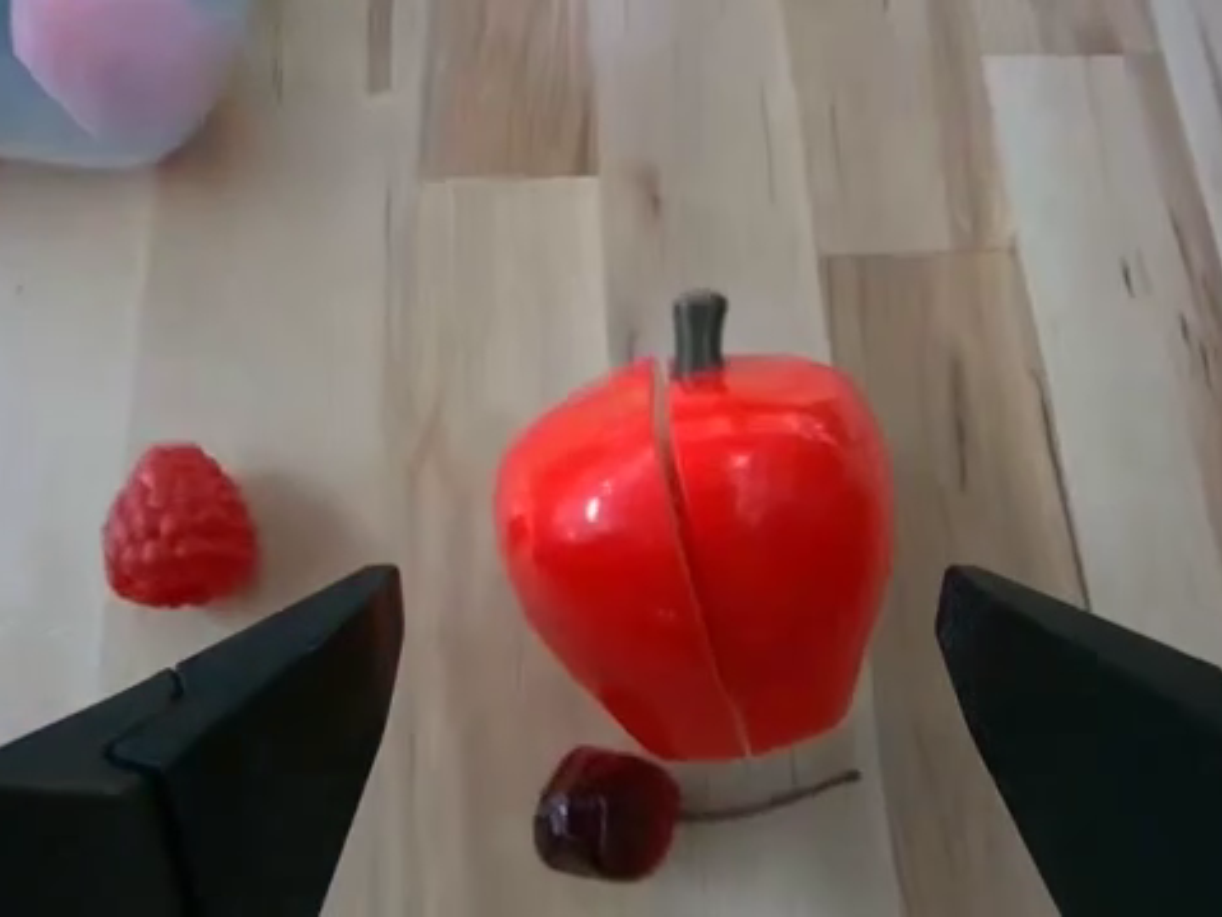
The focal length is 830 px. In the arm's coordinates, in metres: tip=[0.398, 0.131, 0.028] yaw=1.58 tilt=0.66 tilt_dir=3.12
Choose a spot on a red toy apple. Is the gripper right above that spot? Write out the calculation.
Red toy apple: pixel (701, 561)
Spot straight below the gripper: (689, 609)
Gap right in the picture ≈ 0.001 m
Gap up in the picture ≈ 0.004 m
Picture right, in the arm's axes = (cos(yaw), sin(yaw)) = (cos(1.58), sin(1.58)) = (-0.009, 1.000)
Picture up, in the arm's axes = (-sin(yaw), cos(yaw)) = (-1.000, -0.009)
Move = gap right × picture right + gap up × picture up = 0.001 × (-0.009, 1.000) + 0.004 × (-1.000, -0.009) = (-0.004, 0.001) m
New position = tip + move = (0.398, 0.131) + (-0.004, 0.001) = (0.394, 0.132) m
Distance to move = √((-0.004)² + 0.001²) = 0.004 m
Lined up (within 0.02 m)? 0.004 < 0.02, so yes
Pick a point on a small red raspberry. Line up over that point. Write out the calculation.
Small red raspberry: pixel (179, 526)
Spot straight below the gripper: (689, 609)
Gap right in the picture ≈ -0.078 m
Gap up in the picture ≈ 0.015 m
Picture right, in the arm's axes = (cos(yaw), sin(yaw)) = (cos(1.58), sin(1.58)) = (-0.009, 1.000)
Picture up, in the arm's axes = (-sin(yaw), cos(yaw)) = (-1.000, -0.009)
Move = gap right × picture right + gap up × picture up = -0.078 × (-0.009, 1.000) + 0.015 × (-1.000, -0.009) = (-0.014, -0.078) m
New position = tip + move = (0.398, 0.131) + (-0.014, -0.078) = (0.384, 0.053) m
Distance to move = √((-0.014)² + (-0.078)²) = 0.079 m
Lined up before moving (within 0.02 m)? 0.079 ≥ 0.02, so no
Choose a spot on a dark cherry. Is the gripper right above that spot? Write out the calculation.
Dark cherry: pixel (609, 813)
Spot straight below the gripper: (689, 609)
Gap right in the picture ≈ -0.010 m
Gap up in the picture ≈ -0.028 m
Picture right, in the arm's axes = (cos(yaw), sin(yaw)) = (cos(1.58), sin(1.58)) = (-0.009, 1.000)
Picture up, in the arm's axes = (-sin(yaw), cos(yaw)) = (-1.000, -0.009)
Move = gap right × picture right + gap up × picture up = -0.010 × (-0.009, 1.000) + (-0.028) × (-1.000, -0.009) = (0.028, -0.010) m
New position = tip + move = (0.398, 0.131) + (0.028, -0.010) = (0.426, 0.121) m
Distance to move = √(0.028² + (-0.010)²) = 0.030 m
Lined up (within 0.02 m)? 0.030 ≥ 0.02, so no
